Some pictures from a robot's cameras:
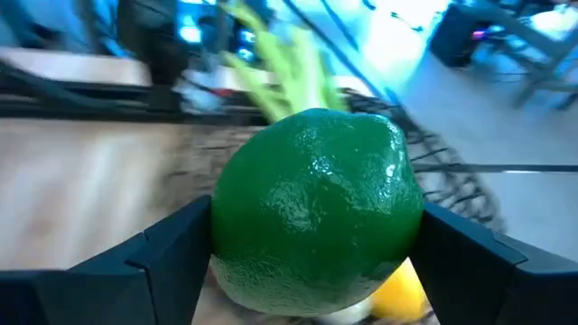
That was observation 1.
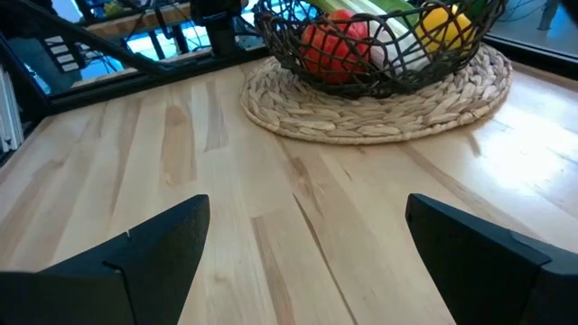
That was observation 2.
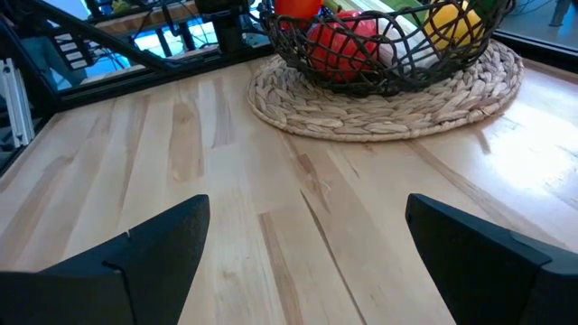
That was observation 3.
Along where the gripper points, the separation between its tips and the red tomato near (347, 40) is 23.7 cm.
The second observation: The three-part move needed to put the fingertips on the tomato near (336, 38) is 3.8 cm to the right, 7.1 cm up and 23.9 cm forward.
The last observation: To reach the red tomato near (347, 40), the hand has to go right.
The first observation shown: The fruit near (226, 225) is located 3.6 cm from the end effector's fingertips.
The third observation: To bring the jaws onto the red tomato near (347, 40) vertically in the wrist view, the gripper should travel 6.8 cm up.
